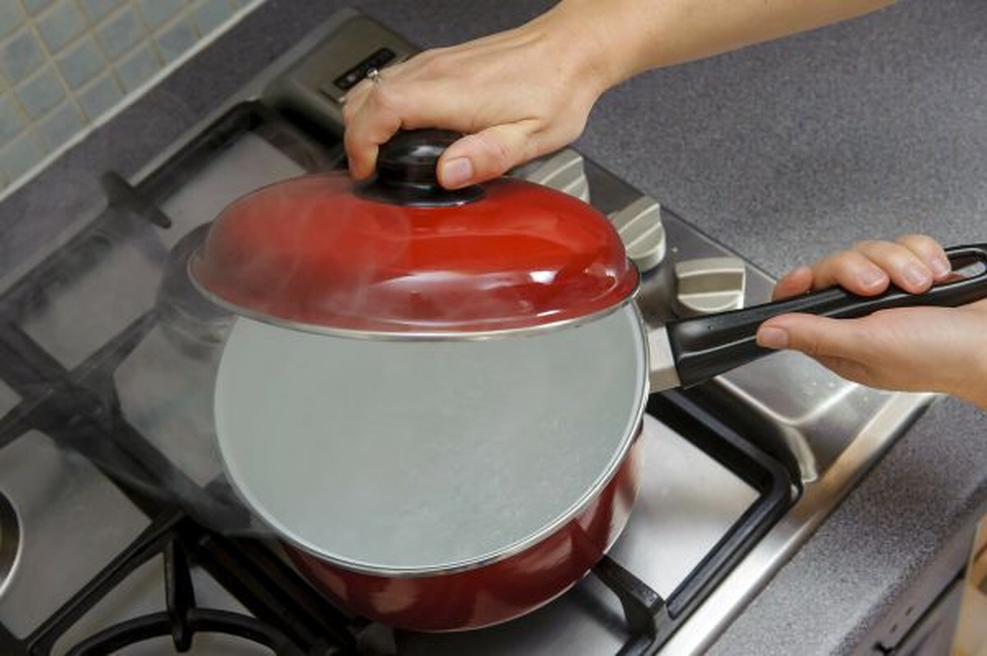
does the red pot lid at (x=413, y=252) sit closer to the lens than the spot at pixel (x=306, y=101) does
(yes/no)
yes

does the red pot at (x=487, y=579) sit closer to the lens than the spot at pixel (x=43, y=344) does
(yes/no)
yes

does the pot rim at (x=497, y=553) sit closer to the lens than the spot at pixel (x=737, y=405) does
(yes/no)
yes

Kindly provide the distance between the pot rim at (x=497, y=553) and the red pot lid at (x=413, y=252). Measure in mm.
Roughly 147mm.

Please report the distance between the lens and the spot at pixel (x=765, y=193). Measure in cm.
Close to 96cm.

